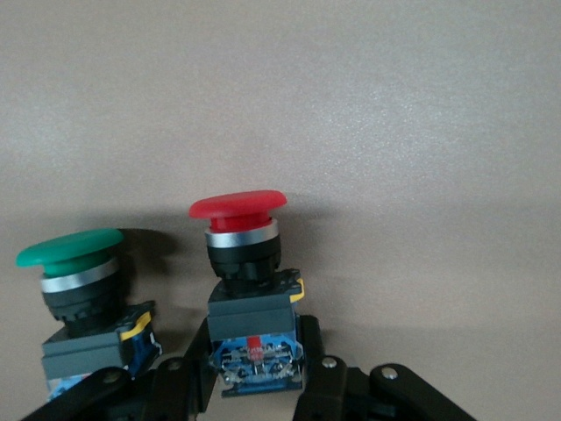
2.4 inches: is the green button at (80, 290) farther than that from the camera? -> Yes.
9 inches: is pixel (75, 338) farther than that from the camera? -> No.
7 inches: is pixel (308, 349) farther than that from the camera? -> No.
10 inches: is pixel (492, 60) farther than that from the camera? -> No.
